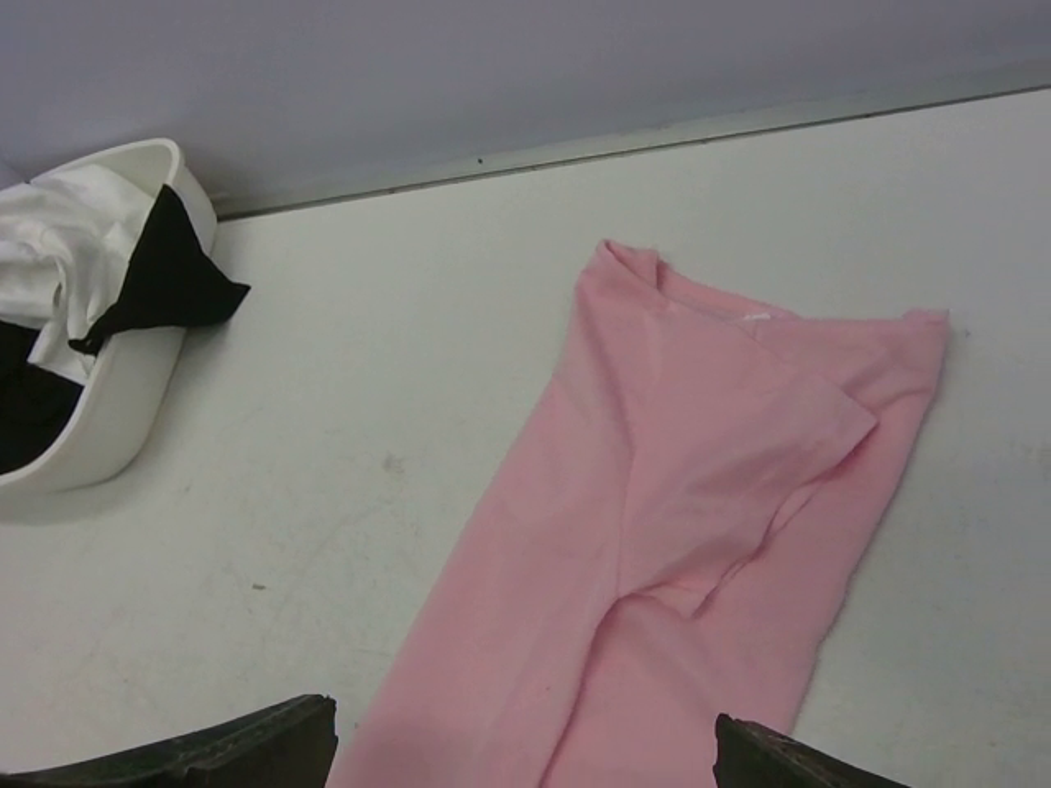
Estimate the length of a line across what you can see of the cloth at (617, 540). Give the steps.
True size ≈ 19.2 cm
Edge pixels: (494, 478), (820, 642)
Apparent size = √((820 - 494)² + (642 - 478)²) = 365 px
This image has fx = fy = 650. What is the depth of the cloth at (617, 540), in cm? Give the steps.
Distance = focal length · true size / apparent size = 650 · 19.2 / 365 = 34.2 cm
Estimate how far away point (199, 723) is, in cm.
42.4
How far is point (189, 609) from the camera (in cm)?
44.8
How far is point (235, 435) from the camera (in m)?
0.469
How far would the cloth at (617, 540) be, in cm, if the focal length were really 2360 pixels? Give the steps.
Distance = focal length · true size / apparent size = 2360 · 19.2 / 365 = 124.1 cm
